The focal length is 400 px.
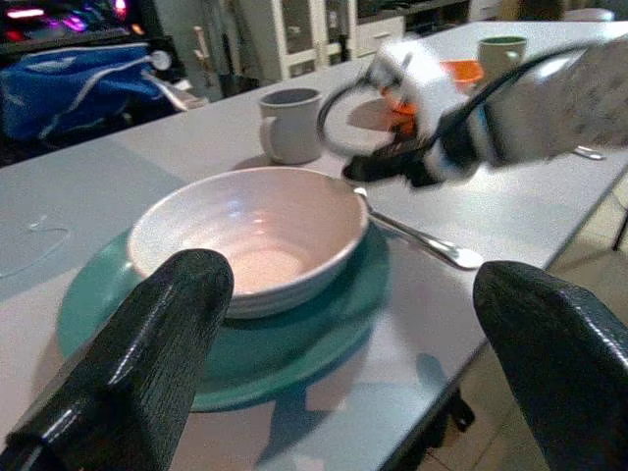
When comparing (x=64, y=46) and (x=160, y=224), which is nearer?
(x=160, y=224)

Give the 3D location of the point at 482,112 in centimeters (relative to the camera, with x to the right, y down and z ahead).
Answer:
(10.3, -7.9, 25.1)

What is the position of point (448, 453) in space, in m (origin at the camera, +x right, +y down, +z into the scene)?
(0.281, 0.467, 0.858)

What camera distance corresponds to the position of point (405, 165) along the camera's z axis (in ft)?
0.906

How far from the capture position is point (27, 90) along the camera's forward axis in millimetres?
729

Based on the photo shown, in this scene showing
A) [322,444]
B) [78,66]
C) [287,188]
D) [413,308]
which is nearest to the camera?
[322,444]

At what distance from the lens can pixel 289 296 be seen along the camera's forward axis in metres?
0.230

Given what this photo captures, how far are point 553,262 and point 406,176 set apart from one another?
0.146m

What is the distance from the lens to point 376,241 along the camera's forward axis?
0.296 meters

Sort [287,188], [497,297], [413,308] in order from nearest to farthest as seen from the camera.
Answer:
[497,297] < [413,308] < [287,188]

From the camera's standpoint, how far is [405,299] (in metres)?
0.288

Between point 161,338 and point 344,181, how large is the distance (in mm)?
248

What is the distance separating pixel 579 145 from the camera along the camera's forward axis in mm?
222

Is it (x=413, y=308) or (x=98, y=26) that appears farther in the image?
(x=98, y=26)

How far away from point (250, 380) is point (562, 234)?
0.284 meters

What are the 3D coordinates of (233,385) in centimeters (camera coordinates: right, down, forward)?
(-4.7, 8.2, 22.1)

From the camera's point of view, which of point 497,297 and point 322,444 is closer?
point 497,297

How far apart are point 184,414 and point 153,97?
0.874 m

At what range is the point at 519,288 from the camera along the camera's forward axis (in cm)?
8.3

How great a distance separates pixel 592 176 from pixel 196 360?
0.461 metres

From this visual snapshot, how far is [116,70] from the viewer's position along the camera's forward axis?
0.774 metres

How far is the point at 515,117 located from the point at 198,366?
23.4 centimetres

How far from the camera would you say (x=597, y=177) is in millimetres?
411
